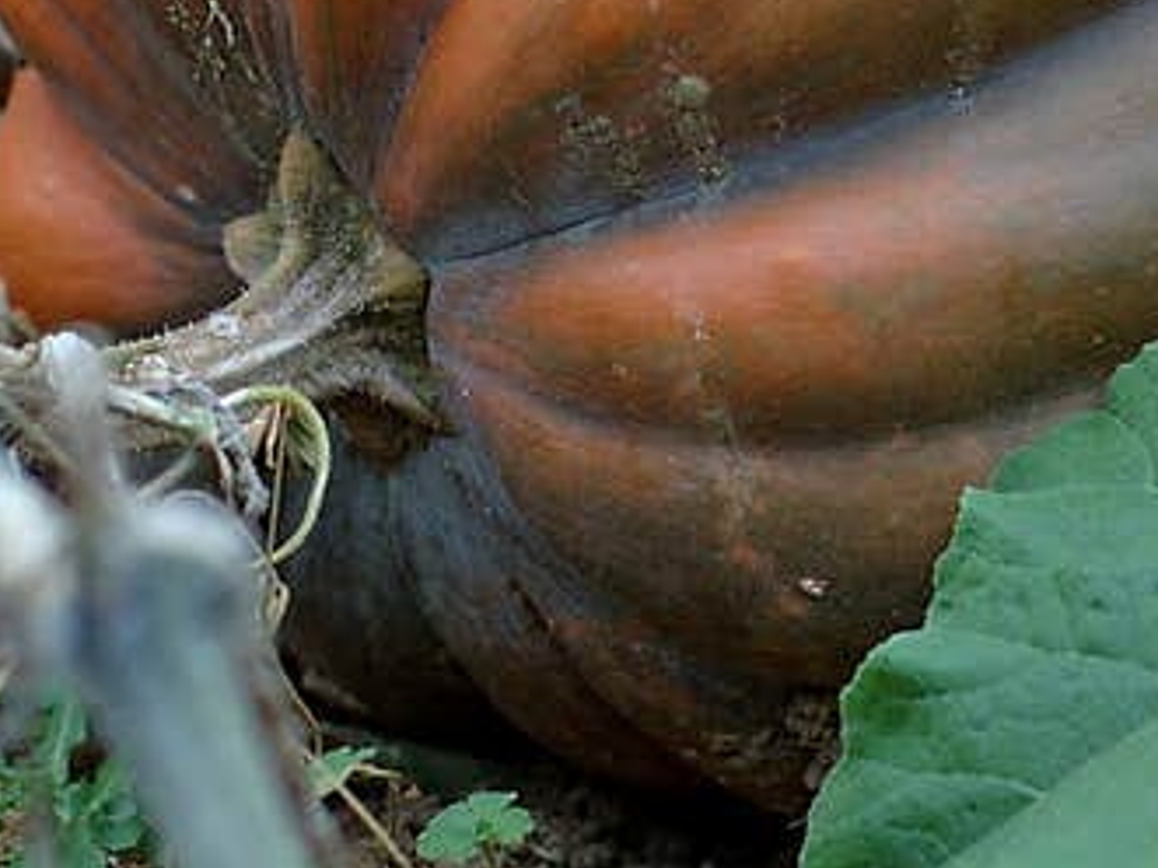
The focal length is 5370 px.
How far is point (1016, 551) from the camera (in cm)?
74.1
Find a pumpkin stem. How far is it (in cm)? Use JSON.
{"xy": [306, 302], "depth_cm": 81.0}
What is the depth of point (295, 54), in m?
0.82
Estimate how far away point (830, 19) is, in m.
0.78
